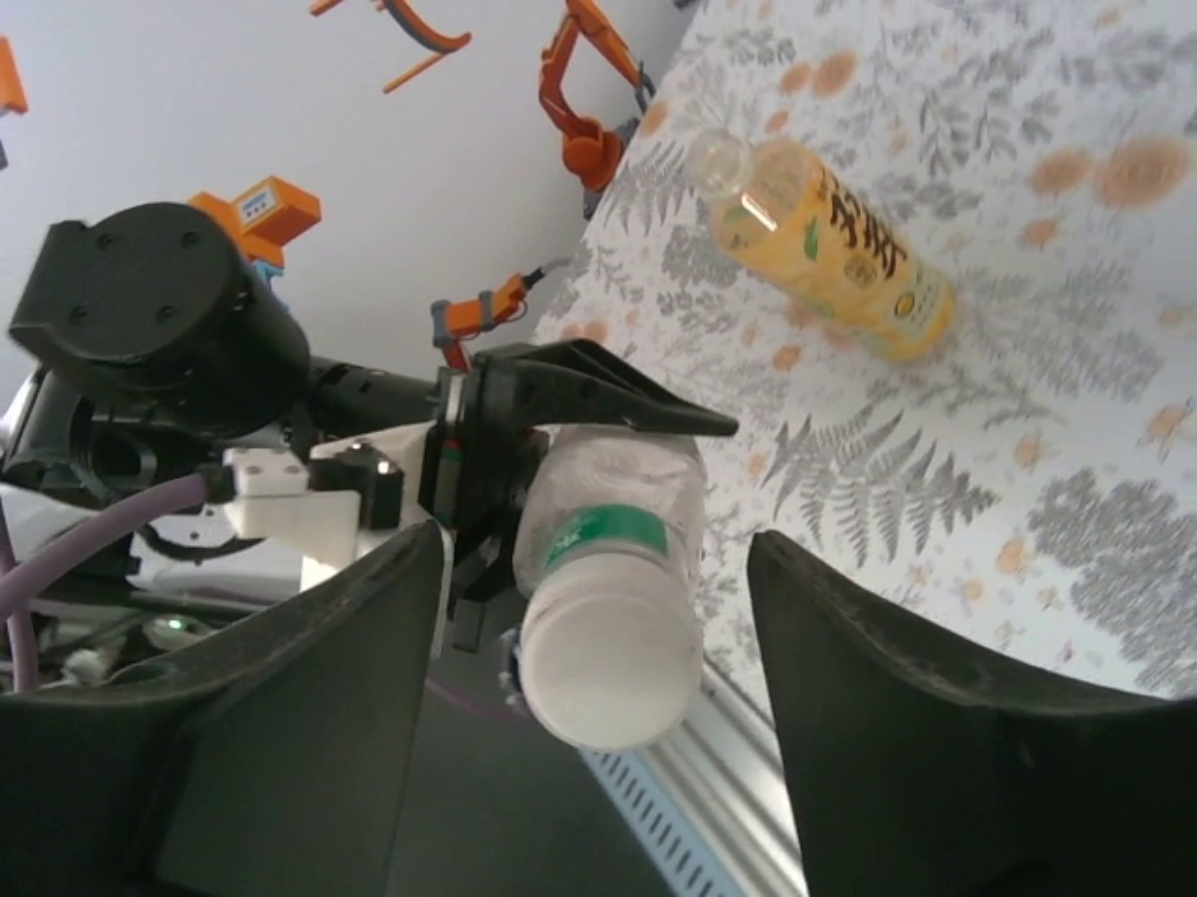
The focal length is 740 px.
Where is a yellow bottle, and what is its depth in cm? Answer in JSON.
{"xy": [788, 219], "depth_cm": 34.4}
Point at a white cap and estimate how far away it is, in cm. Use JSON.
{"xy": [612, 634], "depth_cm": 15.4}
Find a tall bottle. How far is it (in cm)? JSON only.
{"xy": [608, 541], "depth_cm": 17.9}
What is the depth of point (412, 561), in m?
0.124
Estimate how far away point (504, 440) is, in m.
0.253
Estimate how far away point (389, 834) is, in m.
0.114
